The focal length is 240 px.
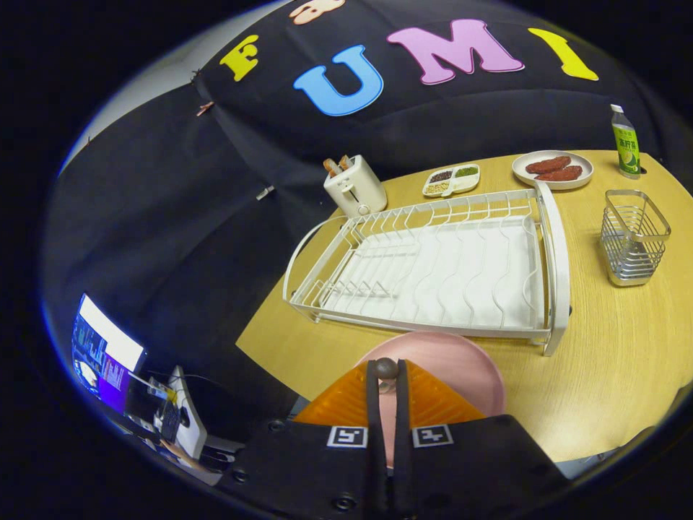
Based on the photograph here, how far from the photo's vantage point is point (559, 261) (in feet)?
0.392

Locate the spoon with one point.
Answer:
(386, 367)

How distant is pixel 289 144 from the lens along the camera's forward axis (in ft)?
3.024

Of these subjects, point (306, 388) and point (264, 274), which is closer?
point (306, 388)

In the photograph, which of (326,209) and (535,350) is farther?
(326,209)

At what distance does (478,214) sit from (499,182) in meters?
0.159

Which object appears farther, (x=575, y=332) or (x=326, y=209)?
(x=326, y=209)

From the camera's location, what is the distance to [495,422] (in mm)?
51

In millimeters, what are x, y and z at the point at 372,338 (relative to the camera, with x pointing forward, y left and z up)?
(335, -35, -134)

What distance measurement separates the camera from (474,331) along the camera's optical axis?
8.04 inches

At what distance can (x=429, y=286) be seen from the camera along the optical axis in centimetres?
34.3

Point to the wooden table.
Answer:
(614, 347)

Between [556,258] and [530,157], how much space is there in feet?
1.734

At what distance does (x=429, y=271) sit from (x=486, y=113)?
0.614 meters

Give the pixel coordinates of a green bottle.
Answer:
(625, 144)

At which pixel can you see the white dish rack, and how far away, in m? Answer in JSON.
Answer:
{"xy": [426, 267], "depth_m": 0.374}

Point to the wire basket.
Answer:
(632, 235)

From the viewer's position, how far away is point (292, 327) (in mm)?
485

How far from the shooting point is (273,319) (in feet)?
1.856

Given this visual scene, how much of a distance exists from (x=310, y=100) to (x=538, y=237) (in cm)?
89.6

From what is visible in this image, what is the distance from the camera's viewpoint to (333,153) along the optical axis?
34.63 inches

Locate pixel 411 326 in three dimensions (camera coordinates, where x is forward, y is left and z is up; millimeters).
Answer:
(265, -76, -92)
